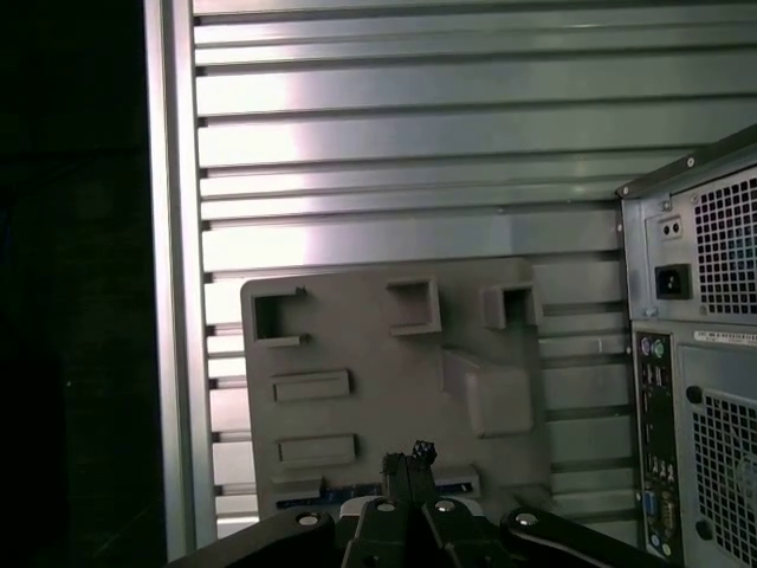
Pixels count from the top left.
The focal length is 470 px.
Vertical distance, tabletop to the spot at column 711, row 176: 8.4 cm
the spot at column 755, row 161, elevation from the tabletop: 11.5 cm
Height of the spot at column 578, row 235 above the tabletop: 0.0 cm
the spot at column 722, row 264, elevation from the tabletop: 8.5 cm
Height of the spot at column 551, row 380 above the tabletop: 0.0 cm
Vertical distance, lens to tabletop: 35.3 cm
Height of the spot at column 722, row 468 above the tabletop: 8.8 cm
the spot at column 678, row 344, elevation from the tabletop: 6.2 cm
